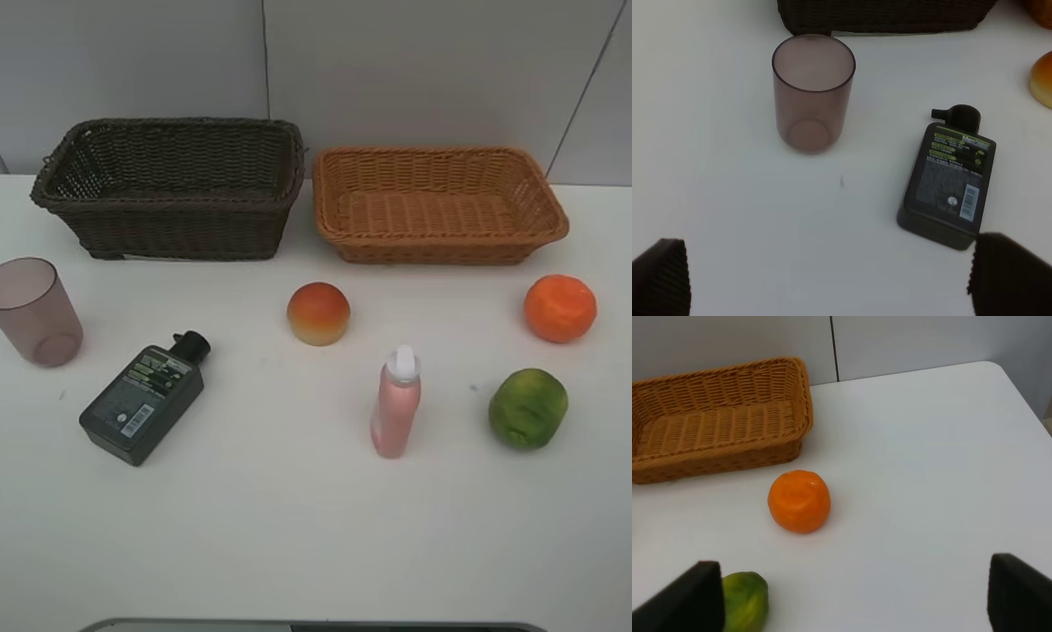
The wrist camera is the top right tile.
Right or left: which way to slide the gripper toward the dark bottle at [950, 178]? Tell me briefly.
Answer: Right for the dark bottle at [950, 178].
what's the in-plane offset to the dark brown basket at [881, 3] from the tool tip's line
Answer in millimeters. Tell me briefly.
Answer: About 67 mm to the right and 20 mm up.
remaining end effector advance to the dark bottle at [950, 178]? Answer in millimeters. Tell me briefly.
Answer: About 242 mm along the axis.
how far do I still have to push forward to be even with the dark brown basket at [881, 3]
Answer in millimeters. Tell me briefly.
Answer: The dark brown basket at [881, 3]: 402 mm.
How far apart sideways are the gripper tips and the cup at [813, 93], and in what direction? Answer in millimeters. Tell me briefly.
Answer: Approximately 6 mm to the left.
